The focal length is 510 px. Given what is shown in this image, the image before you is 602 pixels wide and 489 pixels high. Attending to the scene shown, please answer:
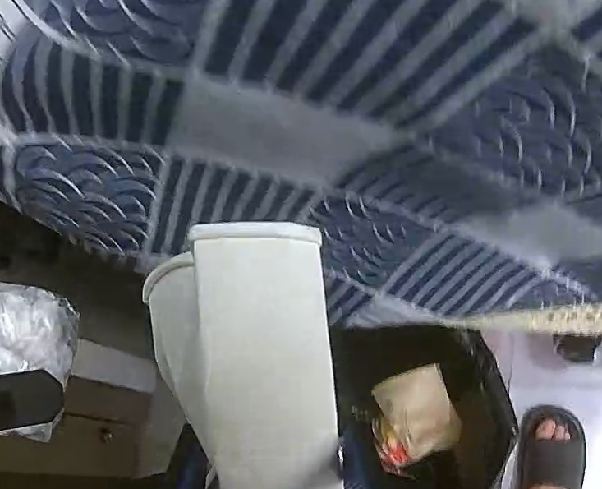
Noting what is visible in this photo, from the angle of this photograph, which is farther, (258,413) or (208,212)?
(208,212)

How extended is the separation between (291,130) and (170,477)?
5.12 inches

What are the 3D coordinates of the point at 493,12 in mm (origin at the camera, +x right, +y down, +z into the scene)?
(47, -58, 109)

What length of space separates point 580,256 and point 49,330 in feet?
0.851

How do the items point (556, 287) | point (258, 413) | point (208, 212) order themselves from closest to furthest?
1. point (258, 413)
2. point (208, 212)
3. point (556, 287)

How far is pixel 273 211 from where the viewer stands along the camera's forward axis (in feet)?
0.842

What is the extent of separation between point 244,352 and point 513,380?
0.847 m

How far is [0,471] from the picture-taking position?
0.704 meters

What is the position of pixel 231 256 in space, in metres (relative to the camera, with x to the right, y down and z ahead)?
(-0.016, 0.003, 0.112)

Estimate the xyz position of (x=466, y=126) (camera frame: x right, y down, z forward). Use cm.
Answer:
(5.4, -4.0, 15.7)

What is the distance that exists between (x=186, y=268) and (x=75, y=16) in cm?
9.4

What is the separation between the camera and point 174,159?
22.4 centimetres

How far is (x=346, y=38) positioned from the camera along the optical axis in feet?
0.424

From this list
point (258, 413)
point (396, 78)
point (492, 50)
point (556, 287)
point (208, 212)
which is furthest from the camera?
point (556, 287)

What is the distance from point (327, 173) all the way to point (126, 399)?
37.44 inches

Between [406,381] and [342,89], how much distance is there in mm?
332

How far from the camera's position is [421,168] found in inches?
7.76

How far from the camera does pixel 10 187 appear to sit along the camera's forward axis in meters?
0.211

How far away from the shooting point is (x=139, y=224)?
0.247m

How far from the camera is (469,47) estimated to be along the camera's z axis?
122 mm

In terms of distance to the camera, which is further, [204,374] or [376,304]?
[376,304]

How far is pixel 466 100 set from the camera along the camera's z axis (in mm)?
144

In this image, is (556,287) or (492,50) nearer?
(492,50)
